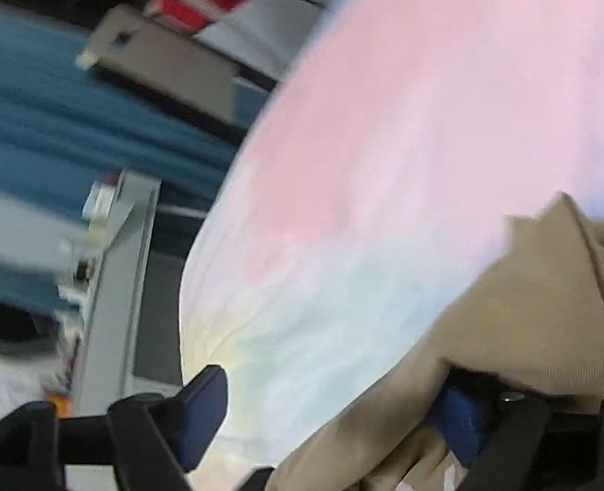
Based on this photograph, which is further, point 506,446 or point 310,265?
point 310,265

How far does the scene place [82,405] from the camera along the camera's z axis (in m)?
1.189

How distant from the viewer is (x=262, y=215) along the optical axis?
48.0 centimetres

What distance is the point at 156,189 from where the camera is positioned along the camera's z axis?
1.943 m

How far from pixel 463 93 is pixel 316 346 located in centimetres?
19.2

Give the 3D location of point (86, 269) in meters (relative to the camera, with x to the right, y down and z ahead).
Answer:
(-0.842, 0.086, 1.818)

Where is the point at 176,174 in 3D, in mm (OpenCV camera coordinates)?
(-523, -297, 2020)

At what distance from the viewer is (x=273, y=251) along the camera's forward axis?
0.441 m

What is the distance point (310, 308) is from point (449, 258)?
0.142 meters

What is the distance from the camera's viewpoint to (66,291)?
1748 millimetres

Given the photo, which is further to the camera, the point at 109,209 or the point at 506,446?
the point at 109,209

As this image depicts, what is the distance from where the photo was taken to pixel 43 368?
1605 mm

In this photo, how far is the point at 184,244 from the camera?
226.5 cm

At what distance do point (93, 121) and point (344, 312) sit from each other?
5.968 ft

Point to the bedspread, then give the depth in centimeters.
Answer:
(552, 43), 21.2 centimeters

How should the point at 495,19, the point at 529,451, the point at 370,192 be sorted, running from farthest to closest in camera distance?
the point at 370,192
the point at 495,19
the point at 529,451

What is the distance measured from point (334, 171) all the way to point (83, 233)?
2075 millimetres

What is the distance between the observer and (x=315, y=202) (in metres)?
0.396

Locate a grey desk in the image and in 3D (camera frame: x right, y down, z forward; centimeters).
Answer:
(122, 271), at (-59.4, 8.3, 157.6)
